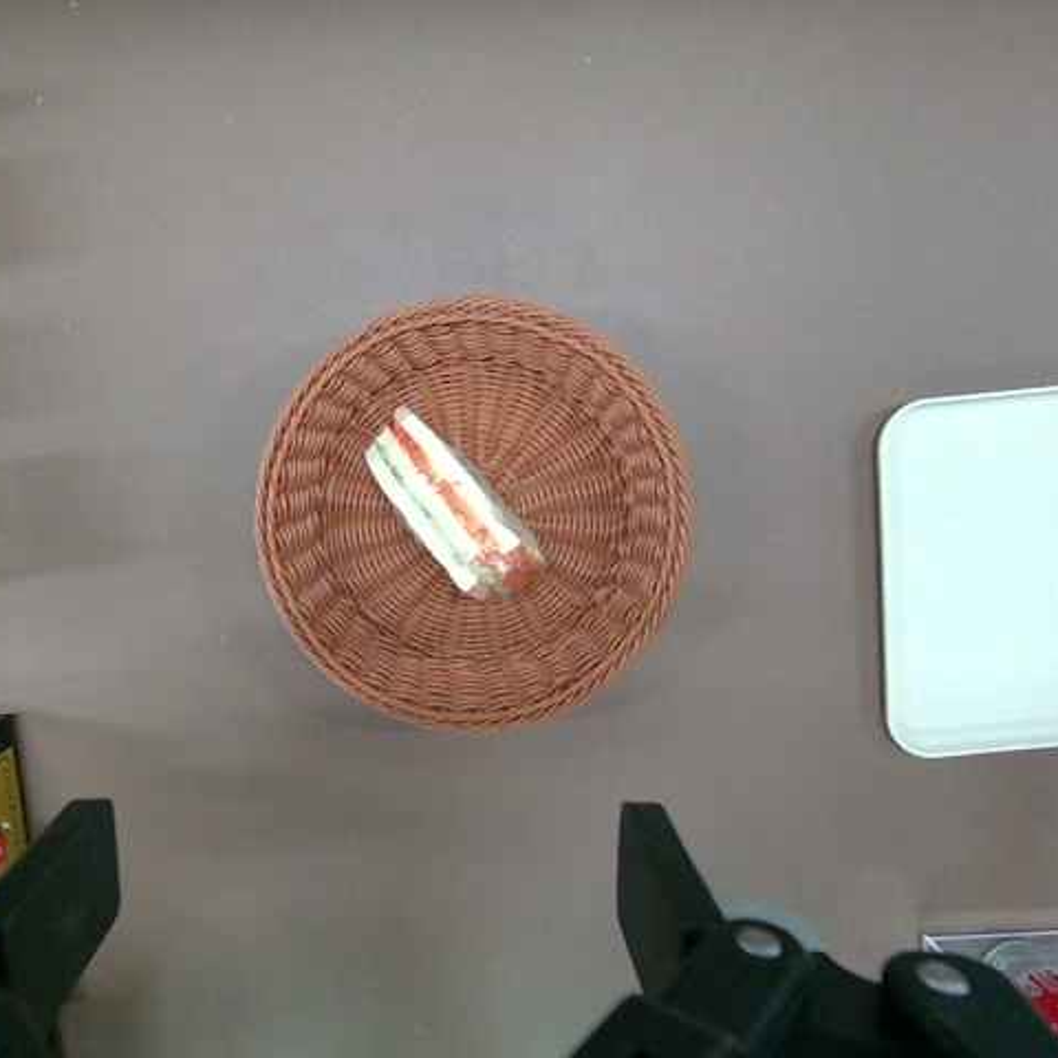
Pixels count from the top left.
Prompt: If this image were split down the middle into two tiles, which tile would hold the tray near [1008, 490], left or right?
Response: Right.

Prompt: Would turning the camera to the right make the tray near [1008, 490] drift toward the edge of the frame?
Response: No.

